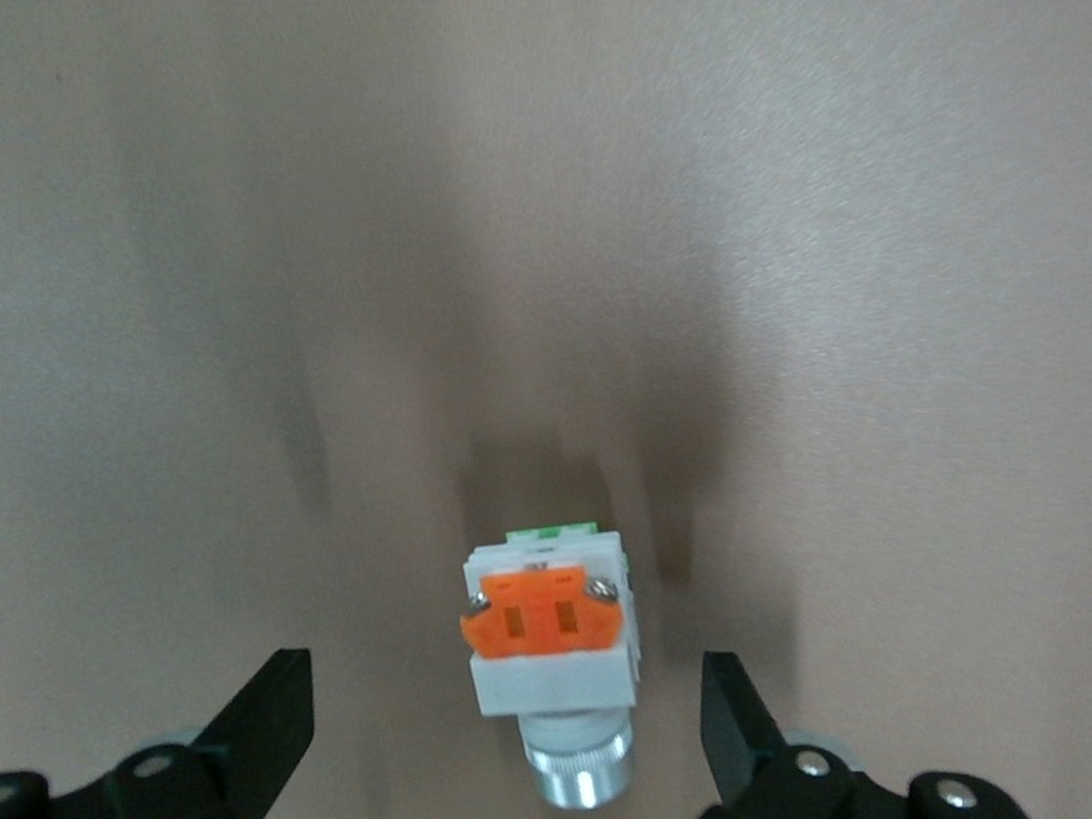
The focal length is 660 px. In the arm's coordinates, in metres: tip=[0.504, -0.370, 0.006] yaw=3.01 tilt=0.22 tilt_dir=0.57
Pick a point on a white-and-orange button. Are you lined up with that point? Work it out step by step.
White-and-orange button: at (550, 640)
Going straight down, the gripper lands at: (516, 649)
Offset right in the image ≈ 0.015 m
Offset up in the image ≈ 0.024 m
Image right, in the arm's axes = (cos(yaw), sin(yaw)) = (cos(3.01), sin(3.01)) = (-0.991, 0.131)
Image up, in the arm's axes = (-sin(yaw), cos(yaw)) = (-0.131, -0.991)
Move = offset right * image right + offset up * image up = 0.015 * (-0.991, 0.131) + 0.024 * (-0.131, -0.991) = (-0.018, -0.022) m
New position = tip + move = (0.504, -0.370) + (-0.018, -0.022) = (0.486, -0.392) m
Length of the move = sqrt((-0.018)^2 + (-0.022)^2) = 0.028 m
Lined up (within 0.02 m)? 0.028 >= 0.02, so no
